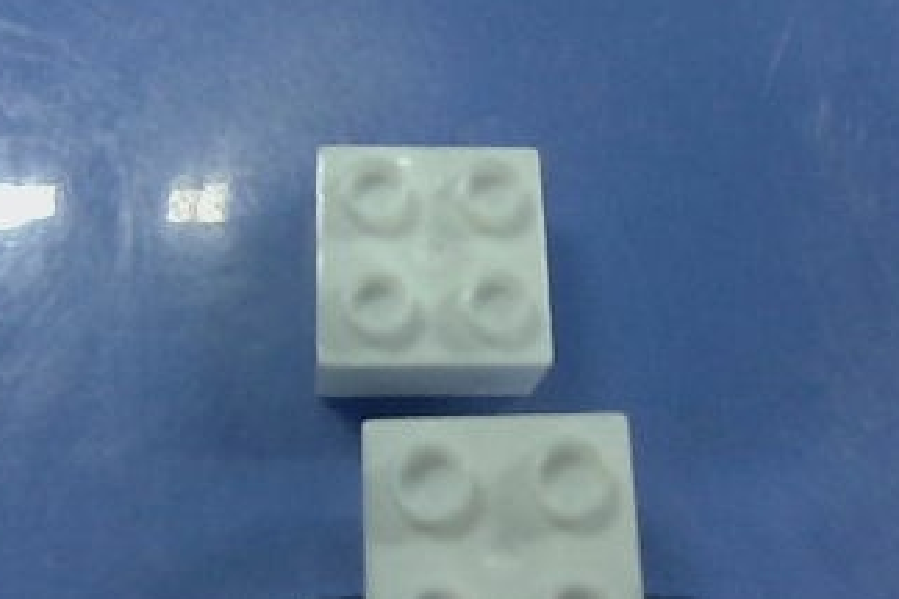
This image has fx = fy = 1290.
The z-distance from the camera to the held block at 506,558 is 0.146 metres.
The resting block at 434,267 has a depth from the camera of 0.176 metres.
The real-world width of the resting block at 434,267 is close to 0.031 metres.
